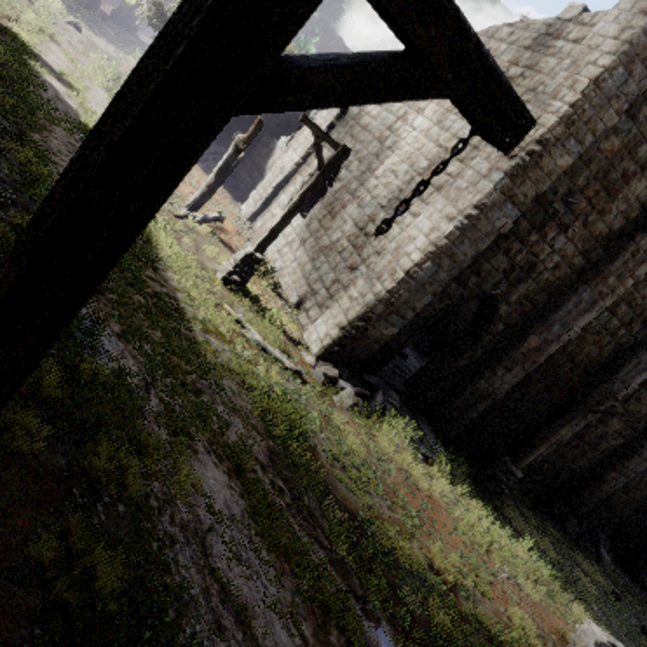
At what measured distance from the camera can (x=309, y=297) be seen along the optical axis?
17493 mm

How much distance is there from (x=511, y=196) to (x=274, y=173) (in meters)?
11.3

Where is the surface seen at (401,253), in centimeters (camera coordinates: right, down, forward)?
(202, -188, 1490)

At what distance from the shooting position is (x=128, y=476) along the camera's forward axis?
6819 millimetres

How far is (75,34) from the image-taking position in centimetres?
2711

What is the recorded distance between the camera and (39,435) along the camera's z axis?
6.38 meters

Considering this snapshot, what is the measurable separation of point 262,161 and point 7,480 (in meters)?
21.3

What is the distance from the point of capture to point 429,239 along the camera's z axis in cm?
1439

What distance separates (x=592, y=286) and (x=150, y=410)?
1345cm

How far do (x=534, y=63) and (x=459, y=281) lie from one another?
6.04 metres

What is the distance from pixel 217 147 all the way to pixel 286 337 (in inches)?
664

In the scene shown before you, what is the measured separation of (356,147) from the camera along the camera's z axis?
64.6 ft

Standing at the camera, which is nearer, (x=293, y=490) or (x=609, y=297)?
(x=293, y=490)

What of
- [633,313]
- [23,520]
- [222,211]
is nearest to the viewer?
[23,520]

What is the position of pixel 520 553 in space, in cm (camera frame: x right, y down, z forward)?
(481, 566, 1490)

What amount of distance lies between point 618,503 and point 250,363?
20696mm

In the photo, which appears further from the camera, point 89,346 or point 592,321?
point 592,321

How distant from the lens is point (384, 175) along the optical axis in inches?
695

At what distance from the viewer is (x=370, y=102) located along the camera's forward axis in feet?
7.07

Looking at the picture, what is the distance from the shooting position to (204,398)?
381 inches

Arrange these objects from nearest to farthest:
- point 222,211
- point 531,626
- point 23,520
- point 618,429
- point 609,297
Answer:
point 23,520 → point 531,626 → point 609,297 → point 222,211 → point 618,429

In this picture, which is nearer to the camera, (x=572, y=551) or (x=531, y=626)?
(x=531, y=626)

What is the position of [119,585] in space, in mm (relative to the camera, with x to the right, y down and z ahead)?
(-2038, 2577, 5551)
